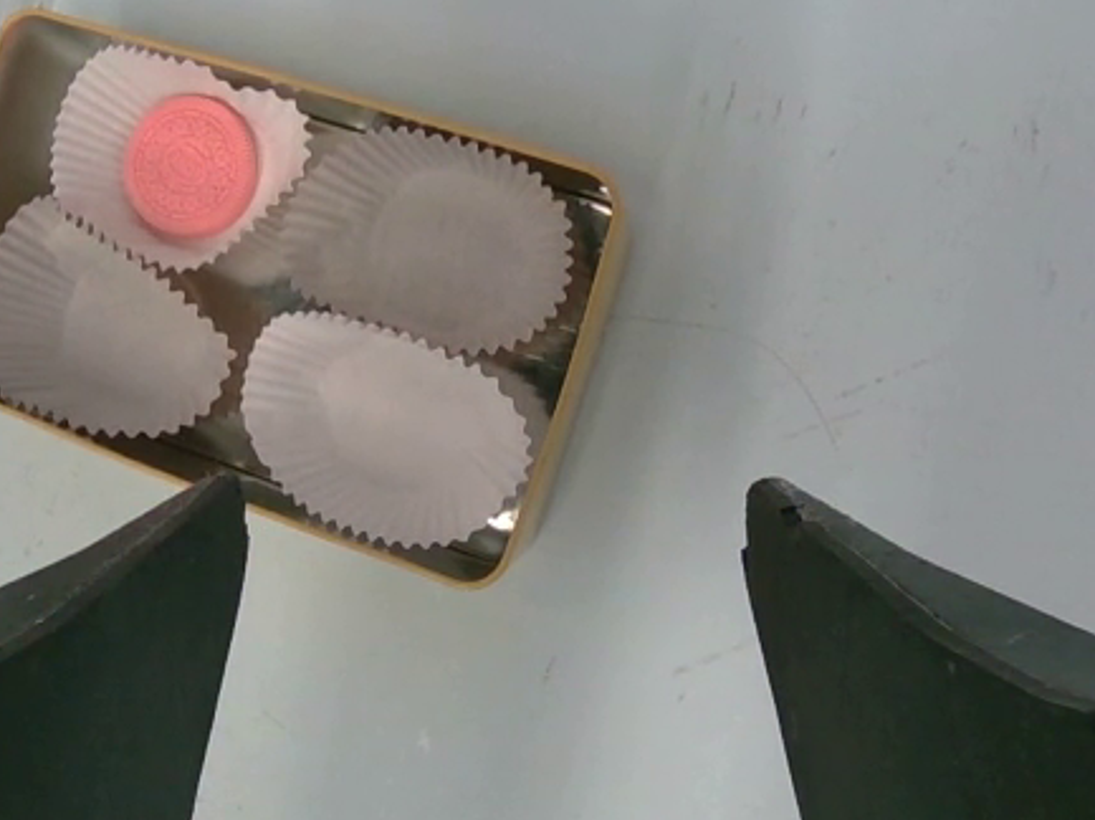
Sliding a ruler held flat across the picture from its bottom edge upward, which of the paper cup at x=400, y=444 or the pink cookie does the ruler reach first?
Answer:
the paper cup
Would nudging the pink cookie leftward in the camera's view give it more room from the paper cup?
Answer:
yes
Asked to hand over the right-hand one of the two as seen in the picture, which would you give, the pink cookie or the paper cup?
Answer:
the paper cup
